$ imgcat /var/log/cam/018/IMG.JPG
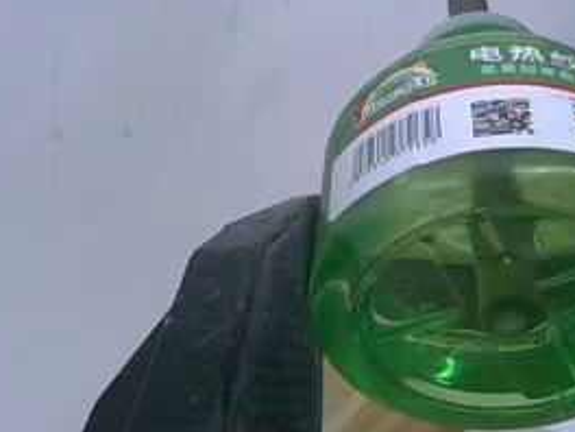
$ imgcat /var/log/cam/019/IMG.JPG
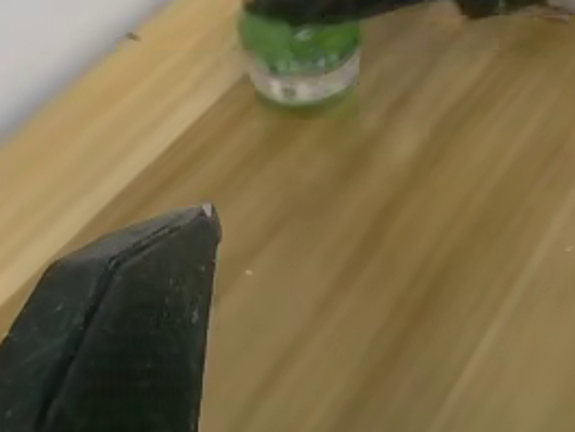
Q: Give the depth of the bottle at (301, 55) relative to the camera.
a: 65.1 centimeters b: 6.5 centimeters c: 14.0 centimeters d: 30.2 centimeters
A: d
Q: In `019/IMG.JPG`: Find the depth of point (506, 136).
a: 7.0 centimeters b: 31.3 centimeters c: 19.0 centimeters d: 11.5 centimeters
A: b
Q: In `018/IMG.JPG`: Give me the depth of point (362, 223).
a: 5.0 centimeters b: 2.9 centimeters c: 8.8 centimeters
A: c
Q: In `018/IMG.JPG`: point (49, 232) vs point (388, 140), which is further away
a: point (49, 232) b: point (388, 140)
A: a
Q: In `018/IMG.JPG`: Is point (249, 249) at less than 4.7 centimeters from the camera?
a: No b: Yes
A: a
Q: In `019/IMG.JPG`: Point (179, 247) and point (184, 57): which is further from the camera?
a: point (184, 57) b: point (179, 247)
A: a
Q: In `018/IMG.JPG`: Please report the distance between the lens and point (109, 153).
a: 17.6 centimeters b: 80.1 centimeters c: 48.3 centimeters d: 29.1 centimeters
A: d
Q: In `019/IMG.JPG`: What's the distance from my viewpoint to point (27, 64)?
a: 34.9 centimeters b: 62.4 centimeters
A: a
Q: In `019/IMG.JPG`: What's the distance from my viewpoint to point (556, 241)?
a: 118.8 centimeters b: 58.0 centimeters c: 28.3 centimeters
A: c
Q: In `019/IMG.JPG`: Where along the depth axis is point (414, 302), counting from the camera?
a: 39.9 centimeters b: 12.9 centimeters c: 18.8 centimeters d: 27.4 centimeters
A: d
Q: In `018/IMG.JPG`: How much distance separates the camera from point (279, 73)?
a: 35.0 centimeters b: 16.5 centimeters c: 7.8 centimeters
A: a
